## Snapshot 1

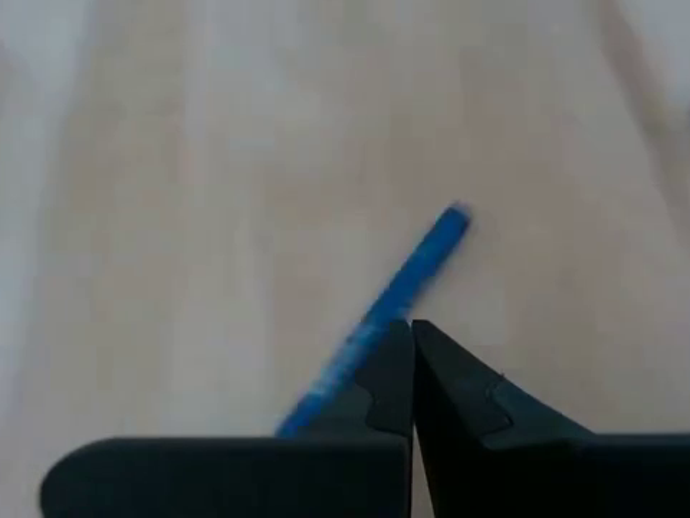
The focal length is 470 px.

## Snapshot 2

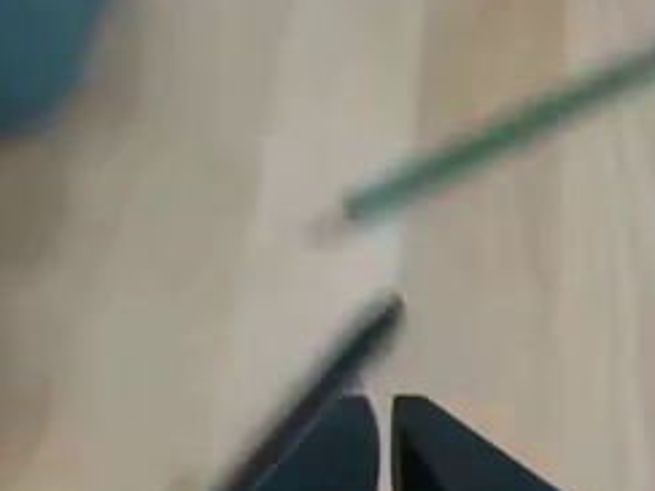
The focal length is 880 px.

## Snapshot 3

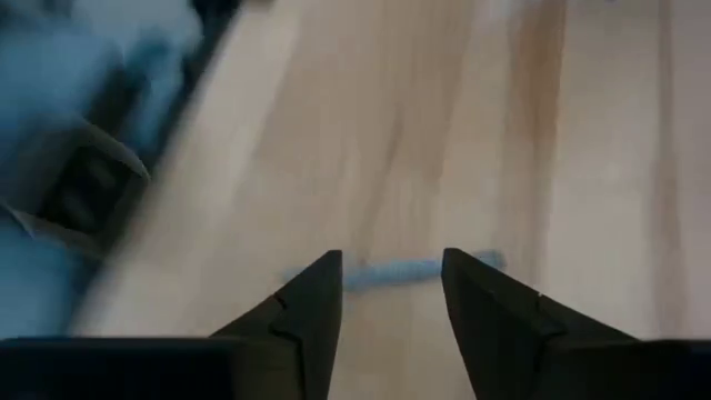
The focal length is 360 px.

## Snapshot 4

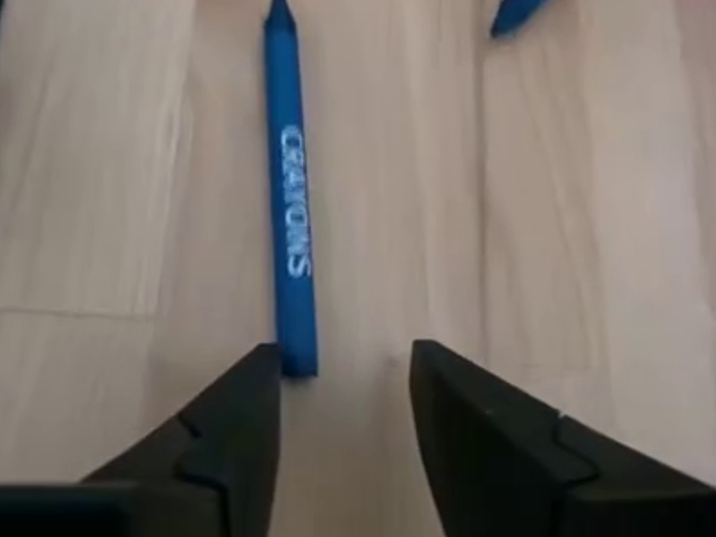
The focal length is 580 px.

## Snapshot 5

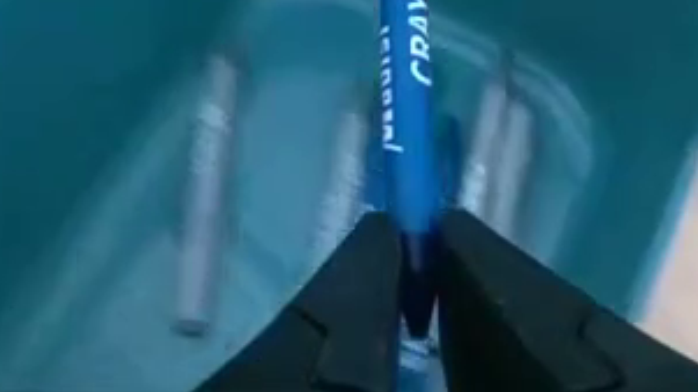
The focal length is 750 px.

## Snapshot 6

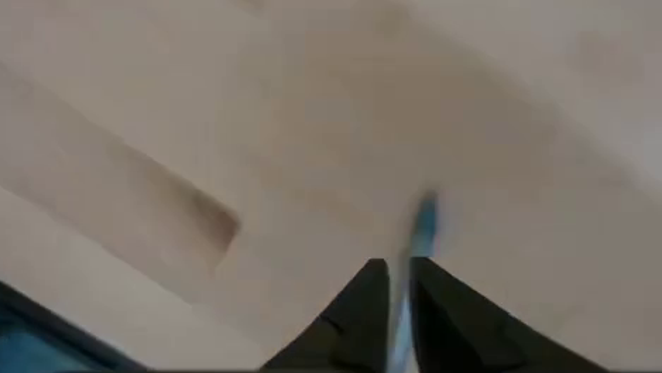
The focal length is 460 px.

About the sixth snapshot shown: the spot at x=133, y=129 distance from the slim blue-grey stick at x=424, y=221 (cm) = 11
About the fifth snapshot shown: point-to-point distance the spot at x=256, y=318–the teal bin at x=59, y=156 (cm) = 6
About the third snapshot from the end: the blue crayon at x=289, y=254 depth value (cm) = 12
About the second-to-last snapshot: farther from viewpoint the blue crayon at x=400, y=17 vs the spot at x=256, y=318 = spot at x=256, y=318
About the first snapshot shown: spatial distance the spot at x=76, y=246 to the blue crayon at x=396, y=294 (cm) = 10
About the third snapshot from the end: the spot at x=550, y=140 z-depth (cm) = 14
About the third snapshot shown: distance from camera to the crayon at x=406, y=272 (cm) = 15
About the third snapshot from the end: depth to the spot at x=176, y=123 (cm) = 12
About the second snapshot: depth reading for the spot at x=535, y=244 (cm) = 26
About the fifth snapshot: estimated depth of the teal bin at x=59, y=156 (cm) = 18
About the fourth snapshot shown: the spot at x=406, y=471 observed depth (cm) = 11
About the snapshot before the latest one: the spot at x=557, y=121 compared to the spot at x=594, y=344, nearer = spot at x=594, y=344
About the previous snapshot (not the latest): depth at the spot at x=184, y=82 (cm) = 21
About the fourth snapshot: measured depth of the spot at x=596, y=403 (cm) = 12
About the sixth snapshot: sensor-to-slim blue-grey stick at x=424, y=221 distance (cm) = 16
